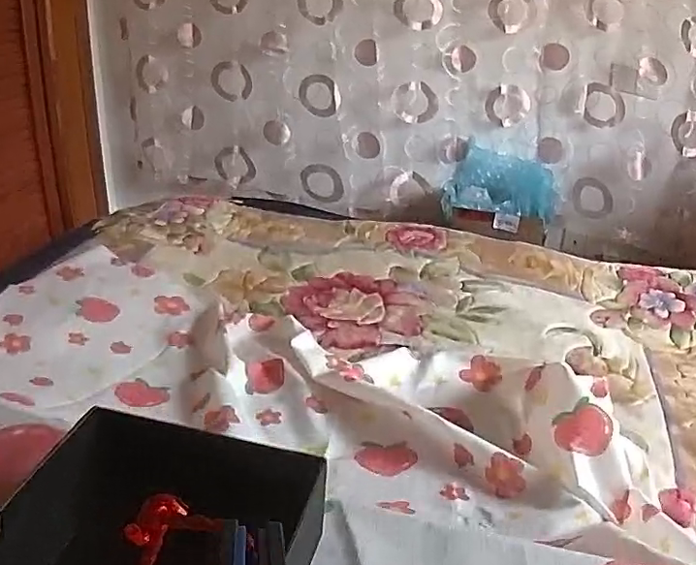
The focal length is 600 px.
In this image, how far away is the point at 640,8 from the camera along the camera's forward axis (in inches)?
63.03

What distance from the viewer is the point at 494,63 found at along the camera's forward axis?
183.9cm

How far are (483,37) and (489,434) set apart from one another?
145.8 centimetres

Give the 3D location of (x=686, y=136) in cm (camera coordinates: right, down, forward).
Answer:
(112.1, -52.3, 170.5)

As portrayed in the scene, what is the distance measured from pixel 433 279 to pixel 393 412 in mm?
491

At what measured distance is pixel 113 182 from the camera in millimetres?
2295

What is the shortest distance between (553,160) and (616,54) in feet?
1.436

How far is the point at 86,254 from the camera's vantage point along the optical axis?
1131 mm

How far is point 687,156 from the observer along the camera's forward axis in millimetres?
1730

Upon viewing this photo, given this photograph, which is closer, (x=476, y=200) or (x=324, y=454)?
(x=324, y=454)

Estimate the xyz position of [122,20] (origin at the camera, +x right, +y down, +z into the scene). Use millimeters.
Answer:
(-794, -1028, 2000)

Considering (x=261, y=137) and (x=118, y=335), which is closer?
(x=118, y=335)

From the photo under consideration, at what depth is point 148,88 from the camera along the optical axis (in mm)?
2101

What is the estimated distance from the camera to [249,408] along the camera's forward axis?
0.798 meters

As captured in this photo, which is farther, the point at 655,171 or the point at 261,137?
the point at 261,137

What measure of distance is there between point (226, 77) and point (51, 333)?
4.690ft

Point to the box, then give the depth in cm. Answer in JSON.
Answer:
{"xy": [146, 478], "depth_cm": 28.0}

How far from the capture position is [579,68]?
5.793 feet

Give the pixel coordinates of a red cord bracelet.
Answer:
(146,553)
